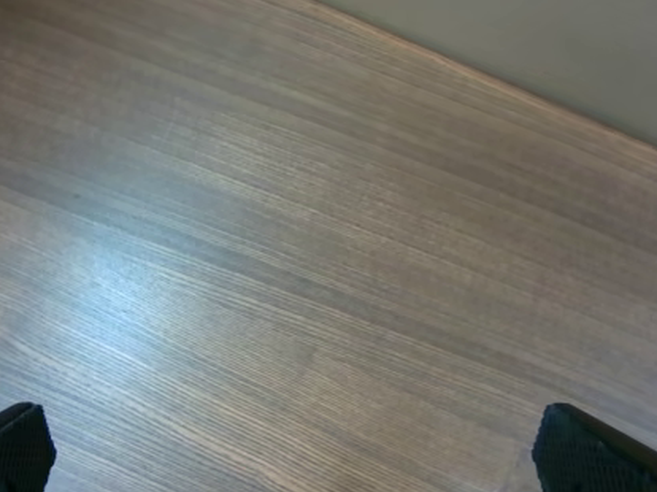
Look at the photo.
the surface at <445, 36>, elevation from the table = 0.021 metres.
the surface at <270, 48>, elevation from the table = 0.000 metres.
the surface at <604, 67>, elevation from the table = 0.053 metres.
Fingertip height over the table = 0.288 metres.
